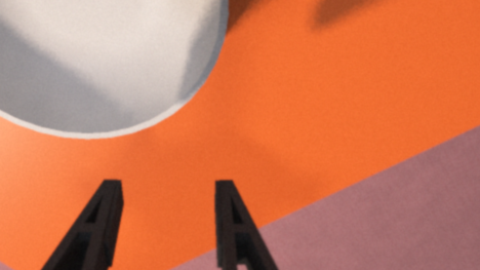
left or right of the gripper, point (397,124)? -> Right, I think.
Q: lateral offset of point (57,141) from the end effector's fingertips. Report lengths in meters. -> 0.063 meters to the left, more or less.
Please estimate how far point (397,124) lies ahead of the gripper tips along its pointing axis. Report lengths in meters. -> 0.066 meters forward.
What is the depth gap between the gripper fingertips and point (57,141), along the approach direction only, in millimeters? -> Approximately 64 millimeters.
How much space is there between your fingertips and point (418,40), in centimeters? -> It measures 13.2 centimeters.
